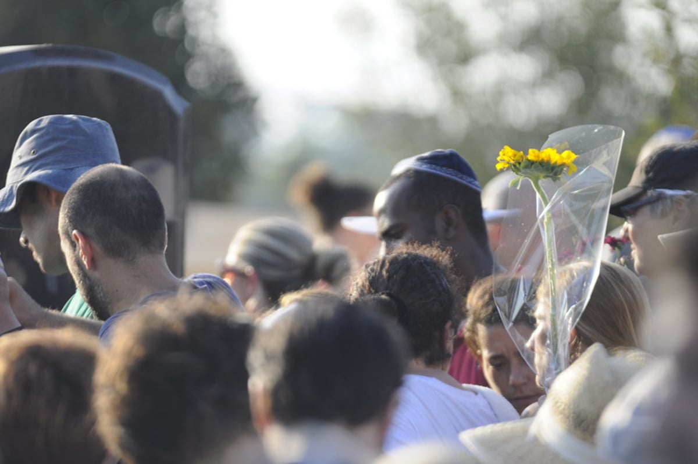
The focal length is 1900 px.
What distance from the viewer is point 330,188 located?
17.3 m

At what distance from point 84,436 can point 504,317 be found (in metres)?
2.63

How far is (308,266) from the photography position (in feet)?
39.3

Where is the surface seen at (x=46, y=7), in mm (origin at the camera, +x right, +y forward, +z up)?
(-6799, 42781, 5036)

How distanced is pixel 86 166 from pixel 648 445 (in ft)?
15.4

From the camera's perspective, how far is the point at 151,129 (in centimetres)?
947

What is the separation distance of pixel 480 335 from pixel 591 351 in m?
2.64

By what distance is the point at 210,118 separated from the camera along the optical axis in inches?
1789

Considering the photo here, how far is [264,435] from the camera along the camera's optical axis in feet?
12.1

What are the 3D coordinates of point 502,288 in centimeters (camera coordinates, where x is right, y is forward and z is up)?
(52, 646, -19)

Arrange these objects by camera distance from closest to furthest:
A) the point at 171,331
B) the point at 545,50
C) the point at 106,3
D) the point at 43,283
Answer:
1. the point at 171,331
2. the point at 43,283
3. the point at 545,50
4. the point at 106,3

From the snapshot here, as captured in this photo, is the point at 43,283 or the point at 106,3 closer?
the point at 43,283

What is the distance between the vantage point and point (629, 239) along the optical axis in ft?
25.3

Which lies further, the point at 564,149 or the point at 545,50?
the point at 545,50

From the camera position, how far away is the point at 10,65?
28.6 ft

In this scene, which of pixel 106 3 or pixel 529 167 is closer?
pixel 529 167

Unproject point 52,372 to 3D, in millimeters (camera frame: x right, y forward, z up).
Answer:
(-629, 4035, -298)

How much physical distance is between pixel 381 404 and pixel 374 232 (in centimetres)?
621

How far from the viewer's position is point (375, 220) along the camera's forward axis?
32.2 feet

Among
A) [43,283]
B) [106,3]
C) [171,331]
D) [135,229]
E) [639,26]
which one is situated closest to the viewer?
[171,331]

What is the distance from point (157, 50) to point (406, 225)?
35359mm

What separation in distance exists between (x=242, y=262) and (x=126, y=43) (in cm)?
3183

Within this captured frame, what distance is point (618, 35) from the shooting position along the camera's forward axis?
30.7 meters
